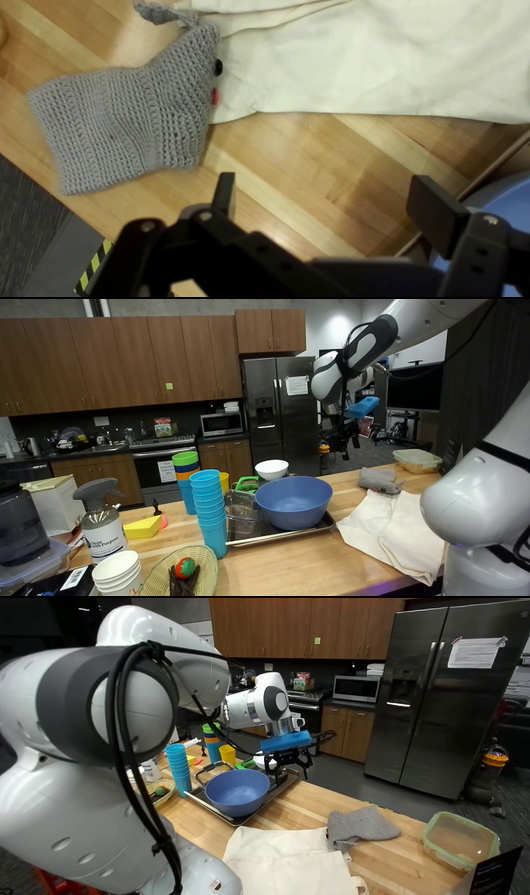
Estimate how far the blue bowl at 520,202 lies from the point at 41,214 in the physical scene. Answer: approx. 238.0 cm
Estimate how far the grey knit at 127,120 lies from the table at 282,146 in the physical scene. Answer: approx. 18.7 cm
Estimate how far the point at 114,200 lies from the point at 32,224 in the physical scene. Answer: approx. 209.3 cm
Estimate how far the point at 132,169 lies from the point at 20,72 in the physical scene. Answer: approx. 22.5 cm
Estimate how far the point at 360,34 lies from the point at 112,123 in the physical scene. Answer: approx. 30.6 cm
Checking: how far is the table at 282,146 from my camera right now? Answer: approx. 36.3 cm
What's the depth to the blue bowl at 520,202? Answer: approx. 31.6 cm
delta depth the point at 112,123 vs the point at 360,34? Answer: approx. 6.1 cm
